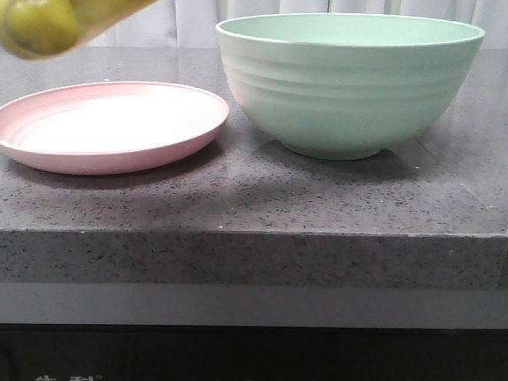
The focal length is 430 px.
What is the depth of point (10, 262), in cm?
26.3
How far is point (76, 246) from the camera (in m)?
0.258
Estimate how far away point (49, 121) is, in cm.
41.1
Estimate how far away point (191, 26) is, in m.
0.817
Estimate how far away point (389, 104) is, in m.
0.274
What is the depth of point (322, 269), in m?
0.260
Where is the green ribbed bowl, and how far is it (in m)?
(325, 85), 0.267 m
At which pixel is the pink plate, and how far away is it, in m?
(49, 129), 0.400 m
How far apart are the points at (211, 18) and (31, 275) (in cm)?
65.4
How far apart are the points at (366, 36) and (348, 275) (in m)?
0.261
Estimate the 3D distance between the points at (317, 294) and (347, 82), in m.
0.141
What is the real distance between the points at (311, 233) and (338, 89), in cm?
9.0
